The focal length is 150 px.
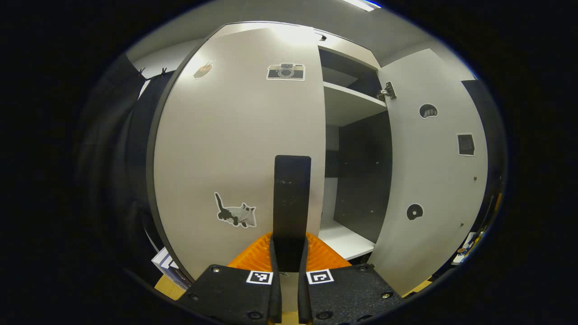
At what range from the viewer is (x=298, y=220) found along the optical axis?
0.12 metres

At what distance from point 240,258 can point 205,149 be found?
0.14 metres

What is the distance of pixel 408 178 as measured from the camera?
246 mm

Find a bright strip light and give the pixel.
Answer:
(361, 4)

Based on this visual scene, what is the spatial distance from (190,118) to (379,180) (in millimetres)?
458

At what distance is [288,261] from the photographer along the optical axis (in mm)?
114

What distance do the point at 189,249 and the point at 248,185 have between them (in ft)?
0.53

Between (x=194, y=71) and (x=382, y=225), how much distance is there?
22.79 inches

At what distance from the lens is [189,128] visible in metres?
0.15

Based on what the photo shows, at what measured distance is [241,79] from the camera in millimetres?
170

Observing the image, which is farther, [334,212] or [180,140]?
[334,212]

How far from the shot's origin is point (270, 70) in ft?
0.58

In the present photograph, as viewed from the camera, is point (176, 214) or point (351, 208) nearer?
point (176, 214)

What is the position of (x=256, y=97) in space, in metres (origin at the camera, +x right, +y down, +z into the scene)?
(-0.043, -0.105, 0.175)

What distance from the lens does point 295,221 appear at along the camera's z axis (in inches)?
4.82

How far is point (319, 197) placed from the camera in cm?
19.3

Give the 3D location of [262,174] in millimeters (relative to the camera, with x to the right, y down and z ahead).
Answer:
(-31, 13, 177)

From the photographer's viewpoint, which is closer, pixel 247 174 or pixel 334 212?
pixel 247 174
